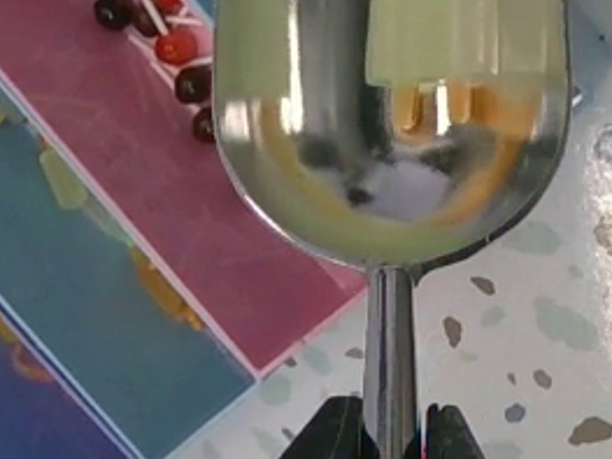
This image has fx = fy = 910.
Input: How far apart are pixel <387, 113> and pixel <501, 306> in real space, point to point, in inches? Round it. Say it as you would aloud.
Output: Nine inches
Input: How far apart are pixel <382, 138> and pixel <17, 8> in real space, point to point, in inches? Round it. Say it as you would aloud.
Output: Ten inches
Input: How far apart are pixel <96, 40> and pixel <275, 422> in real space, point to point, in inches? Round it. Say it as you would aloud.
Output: Seven inches
